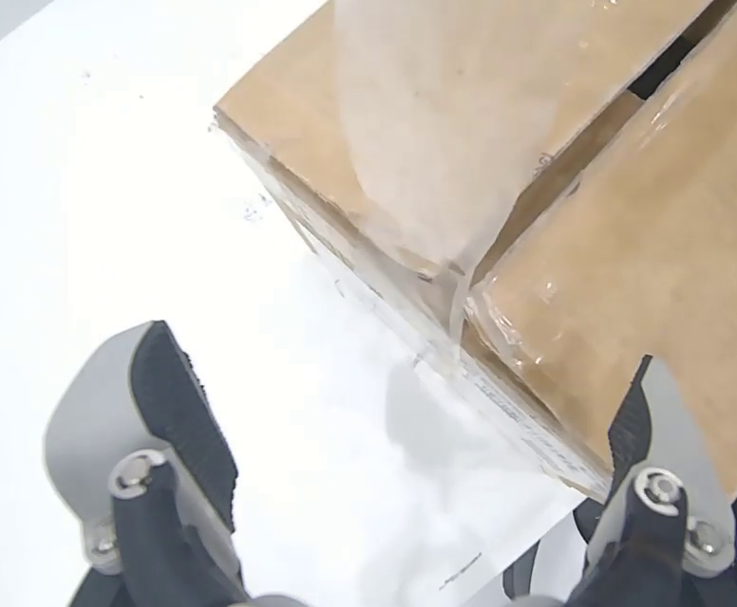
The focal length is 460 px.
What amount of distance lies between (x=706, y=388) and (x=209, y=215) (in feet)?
1.102

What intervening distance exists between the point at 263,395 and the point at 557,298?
23.5cm

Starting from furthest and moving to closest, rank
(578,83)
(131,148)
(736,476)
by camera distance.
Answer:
1. (131,148)
2. (578,83)
3. (736,476)

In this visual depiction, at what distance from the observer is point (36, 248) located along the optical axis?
1.206ft

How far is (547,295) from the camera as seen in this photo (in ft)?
0.498

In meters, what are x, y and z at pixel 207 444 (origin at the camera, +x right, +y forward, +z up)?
(-0.037, 0.106, -0.033)

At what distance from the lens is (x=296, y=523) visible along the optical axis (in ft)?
1.004

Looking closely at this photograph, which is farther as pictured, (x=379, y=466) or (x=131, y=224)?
(x=131, y=224)

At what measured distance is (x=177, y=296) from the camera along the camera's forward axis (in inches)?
13.76

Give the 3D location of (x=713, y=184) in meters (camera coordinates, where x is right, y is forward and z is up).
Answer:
(0.129, 0.159, 0.045)

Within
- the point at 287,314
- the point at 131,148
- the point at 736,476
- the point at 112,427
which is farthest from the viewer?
the point at 131,148

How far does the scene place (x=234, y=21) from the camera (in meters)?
0.396

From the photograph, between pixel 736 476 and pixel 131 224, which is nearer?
pixel 736 476

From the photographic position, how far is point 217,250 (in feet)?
1.162

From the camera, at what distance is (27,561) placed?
317mm

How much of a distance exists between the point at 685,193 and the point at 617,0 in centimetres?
8.7

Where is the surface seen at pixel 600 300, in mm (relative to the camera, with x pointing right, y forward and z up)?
(80, 151, 1)

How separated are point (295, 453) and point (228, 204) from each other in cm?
19.5

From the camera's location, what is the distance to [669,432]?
0.088 meters

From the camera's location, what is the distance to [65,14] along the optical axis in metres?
0.412

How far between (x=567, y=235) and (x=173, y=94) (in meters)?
0.354

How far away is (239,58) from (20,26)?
0.675 ft
